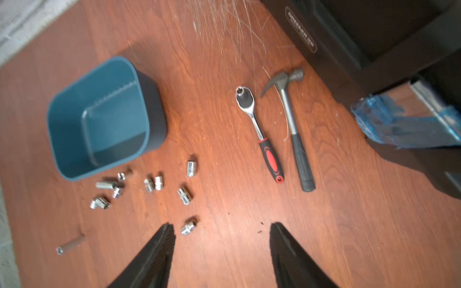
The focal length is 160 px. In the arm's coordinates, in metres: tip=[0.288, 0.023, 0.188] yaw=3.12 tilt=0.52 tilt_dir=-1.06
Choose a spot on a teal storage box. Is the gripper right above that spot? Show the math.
Teal storage box: pixel (106, 123)
Spot straight below the gripper: (256, 173)
Error right in the image ≈ -0.329 m
Error up in the image ≈ 0.085 m
Image right, in the arm's axes = (cos(yaw), sin(yaw)) = (cos(3.12), sin(3.12)) = (-1.000, 0.022)
Image up, in the arm's axes = (-sin(yaw), cos(yaw)) = (-0.022, -1.000)
Move = error right × image right + error up × image up = -0.329 × (-1.000, 0.022) + 0.085 × (-0.022, -1.000) = (0.327, -0.092) m
New position = tip + move = (0.288, 0.023) + (0.327, -0.092) = (0.615, -0.069) m
Distance to move = √(0.327² + (-0.092)²) = 0.340 m
Lined up (within 0.02 m)? 0.340 ≥ 0.02, so no
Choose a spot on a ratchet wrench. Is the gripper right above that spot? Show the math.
Ratchet wrench: pixel (244, 96)
Spot straight below the gripper: (256, 173)
Error right in the image ≈ -0.016 m
Error up in the image ≈ 0.114 m
Image right, in the arm's axes = (cos(yaw), sin(yaw)) = (cos(3.12), sin(3.12)) = (-1.000, 0.022)
Image up, in the arm's axes = (-sin(yaw), cos(yaw)) = (-0.022, -1.000)
Move = error right × image right + error up × image up = -0.016 × (-1.000, 0.022) + 0.114 × (-0.022, -1.000) = (0.013, -0.114) m
New position = tip + move = (0.288, 0.023) + (0.013, -0.114) = (0.301, -0.091) m
Distance to move = √(0.013² + (-0.114)²) = 0.115 m
Lined up (within 0.02 m)? 0.115 ≥ 0.02, so no
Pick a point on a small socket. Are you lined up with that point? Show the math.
Small socket: pixel (185, 195)
Spot straight below the gripper: (256, 173)
Error right in the image ≈ -0.127 m
Error up in the image ≈ -0.043 m
Image right, in the arm's axes = (cos(yaw), sin(yaw)) = (cos(3.12), sin(3.12)) = (-1.000, 0.022)
Image up, in the arm's axes = (-sin(yaw), cos(yaw)) = (-0.022, -1.000)
Move = error right × image right + error up × image up = -0.127 × (-1.000, 0.022) + (-0.043) × (-0.022, -1.000) = (0.128, 0.040) m
New position = tip + move = (0.288, 0.023) + (0.128, 0.040) = (0.416, 0.063) m
Distance to move = √(0.128² + 0.040²) = 0.134 m
Lined up (within 0.02 m)? 0.134 ≥ 0.02, so no
